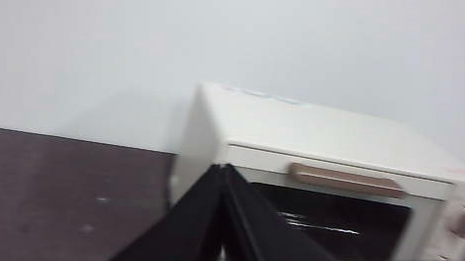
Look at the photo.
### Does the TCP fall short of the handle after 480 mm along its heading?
no

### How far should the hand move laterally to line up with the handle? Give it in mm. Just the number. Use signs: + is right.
97

